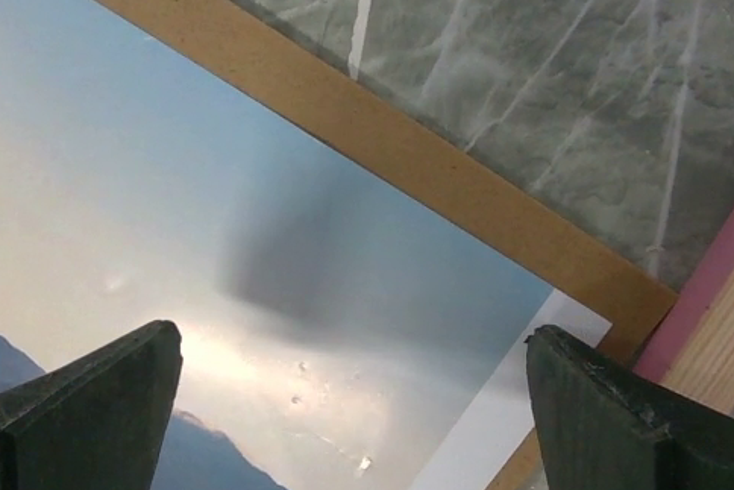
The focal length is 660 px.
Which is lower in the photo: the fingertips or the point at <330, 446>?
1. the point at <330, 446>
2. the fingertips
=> 1
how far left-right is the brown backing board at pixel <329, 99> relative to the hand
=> 0.6 cm left.
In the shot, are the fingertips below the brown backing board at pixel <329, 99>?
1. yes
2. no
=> 1
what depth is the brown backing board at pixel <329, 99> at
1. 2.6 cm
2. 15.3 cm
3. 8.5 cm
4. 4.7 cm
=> 2
